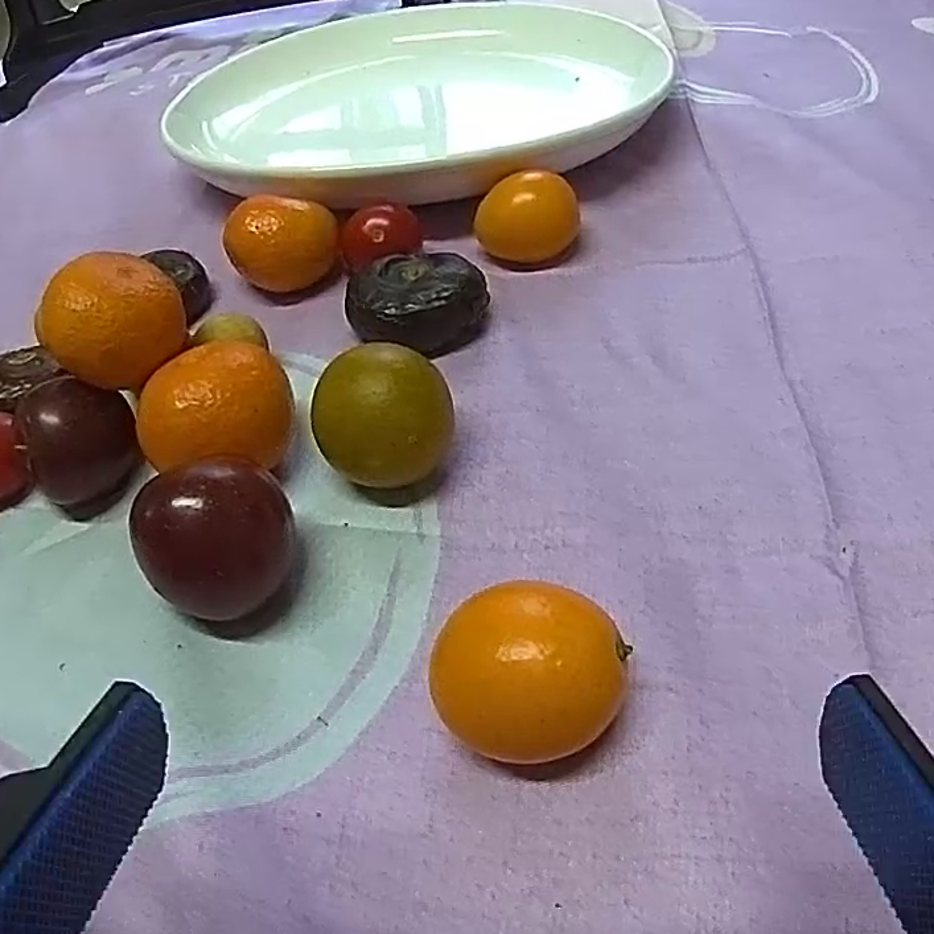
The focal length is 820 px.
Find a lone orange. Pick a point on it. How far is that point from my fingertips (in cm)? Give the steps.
Where the fingertips would meet: at (502, 682), depth ~ 12.9 cm
Lone orange: at (529, 671), depth ~ 14.7 cm
Forward = object depth - fingertip depth = 14.7 - 12.9 = 1.8 cm
Right of the fingertips ~ 0.5 cm
Down from the fingertips ~ 0.3 cm
Straight-line distance = sqrt(forward**2 + right**2 + down**2) = sqrt(1.8**2 + 0.5**2 + 0.3**2) = 1.9 cm
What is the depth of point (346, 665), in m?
0.19
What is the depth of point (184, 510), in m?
0.18
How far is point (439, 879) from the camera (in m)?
0.15
